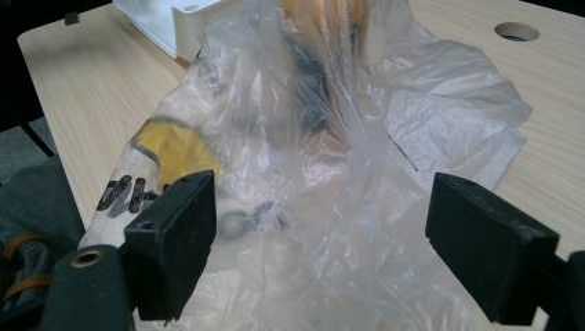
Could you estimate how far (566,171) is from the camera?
24.2 centimetres

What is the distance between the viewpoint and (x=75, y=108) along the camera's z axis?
35.4 centimetres

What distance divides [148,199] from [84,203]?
0.11 m

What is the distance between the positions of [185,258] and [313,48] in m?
0.15

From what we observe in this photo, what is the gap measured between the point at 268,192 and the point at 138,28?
1.264 ft

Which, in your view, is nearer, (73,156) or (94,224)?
(94,224)

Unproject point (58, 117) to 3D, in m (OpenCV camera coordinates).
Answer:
(-0.271, -0.055, 0.345)

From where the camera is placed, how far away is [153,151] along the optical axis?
0.22m

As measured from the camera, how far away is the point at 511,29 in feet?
1.30

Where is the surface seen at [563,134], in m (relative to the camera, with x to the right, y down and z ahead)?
(0.243, -0.028, 0.267)

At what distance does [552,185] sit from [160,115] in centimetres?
32.5

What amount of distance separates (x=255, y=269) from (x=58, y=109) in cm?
32.5

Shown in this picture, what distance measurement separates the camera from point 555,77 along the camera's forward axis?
0.32 metres

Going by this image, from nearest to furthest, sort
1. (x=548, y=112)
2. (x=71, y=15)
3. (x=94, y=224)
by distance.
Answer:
(x=94, y=224) < (x=548, y=112) < (x=71, y=15)

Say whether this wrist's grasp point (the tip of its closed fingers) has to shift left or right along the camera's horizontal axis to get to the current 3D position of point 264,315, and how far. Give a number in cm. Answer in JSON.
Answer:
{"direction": "left", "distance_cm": 2.7}

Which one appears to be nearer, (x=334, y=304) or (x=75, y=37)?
(x=334, y=304)

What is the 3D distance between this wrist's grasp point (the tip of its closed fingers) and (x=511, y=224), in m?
0.06

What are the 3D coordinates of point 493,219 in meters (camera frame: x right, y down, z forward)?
(0.049, 0.013, 0.073)

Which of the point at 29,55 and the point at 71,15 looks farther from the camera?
the point at 71,15

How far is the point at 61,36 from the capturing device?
47.9 centimetres

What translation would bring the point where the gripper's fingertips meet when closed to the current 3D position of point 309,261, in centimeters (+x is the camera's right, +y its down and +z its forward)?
(0.3, 5.7, 8.7)

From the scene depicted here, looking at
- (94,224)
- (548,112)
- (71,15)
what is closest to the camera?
(94,224)

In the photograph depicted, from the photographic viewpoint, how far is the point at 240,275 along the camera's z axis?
0.20 metres

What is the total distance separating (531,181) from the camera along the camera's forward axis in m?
0.24

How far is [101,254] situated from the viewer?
62 mm

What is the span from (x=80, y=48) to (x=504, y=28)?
1.976 feet

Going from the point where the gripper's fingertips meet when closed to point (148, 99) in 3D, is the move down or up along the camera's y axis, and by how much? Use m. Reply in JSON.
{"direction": "up", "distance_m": 0.084}
